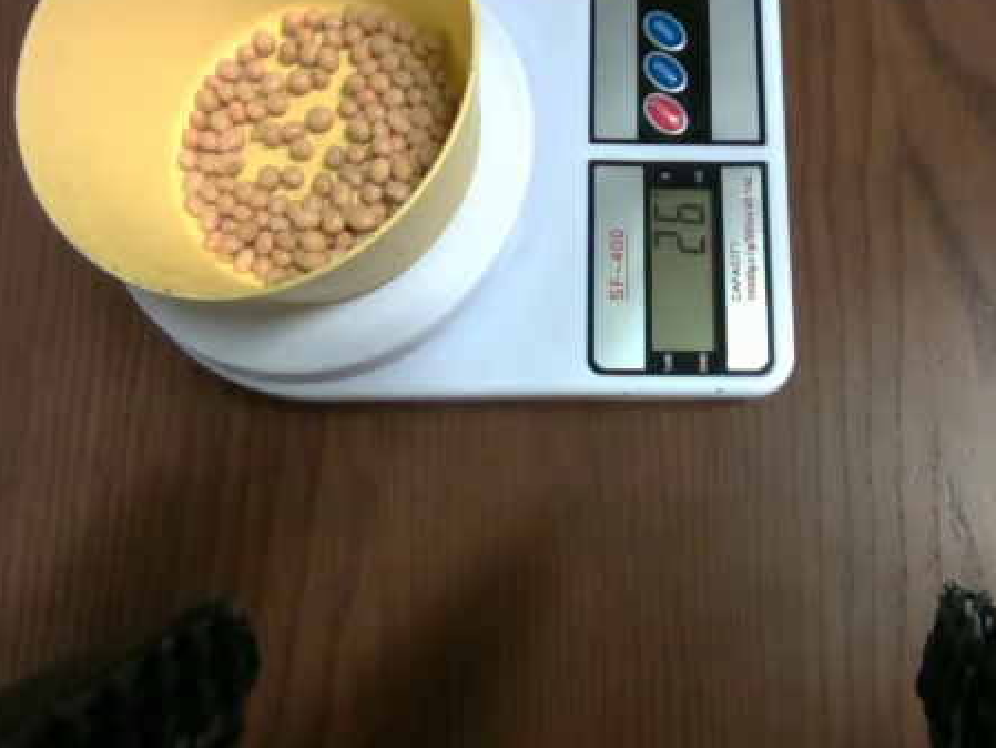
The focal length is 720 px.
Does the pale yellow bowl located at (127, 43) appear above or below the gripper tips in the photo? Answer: Above
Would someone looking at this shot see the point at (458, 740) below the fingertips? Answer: Yes
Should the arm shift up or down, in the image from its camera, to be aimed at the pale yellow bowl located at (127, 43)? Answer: Up
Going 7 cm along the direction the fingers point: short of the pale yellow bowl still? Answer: Yes
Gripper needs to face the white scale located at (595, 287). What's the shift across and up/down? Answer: Right: 0.1 cm, then up: 0.3 cm
